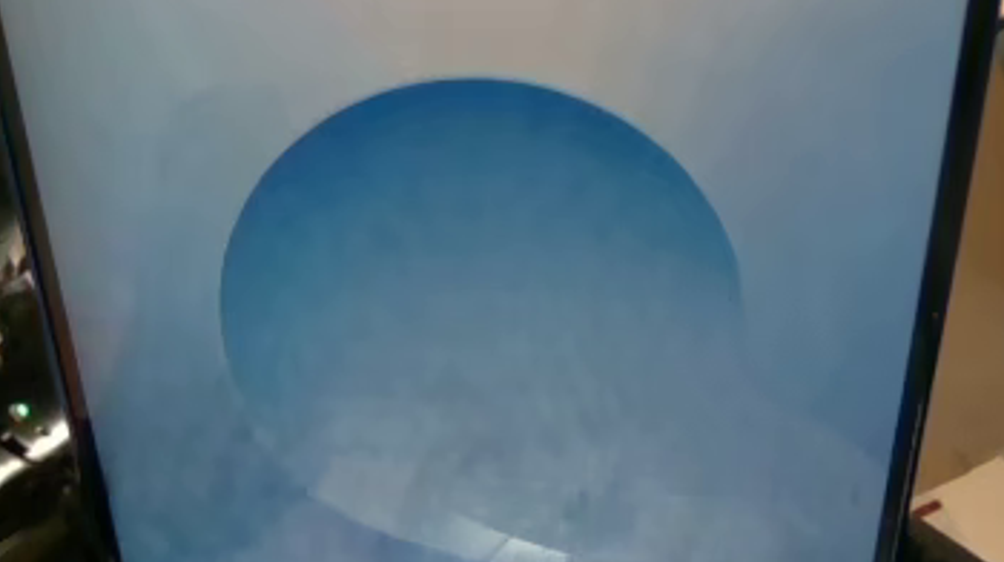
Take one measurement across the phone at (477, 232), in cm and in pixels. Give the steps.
Physical size ~ 7.7 cm
Edge pixels: (30, 232), (956, 232)
Apparent size = 956 - 30 = 926 px
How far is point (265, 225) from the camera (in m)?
0.08
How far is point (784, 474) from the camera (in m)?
0.08
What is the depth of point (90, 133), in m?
0.08
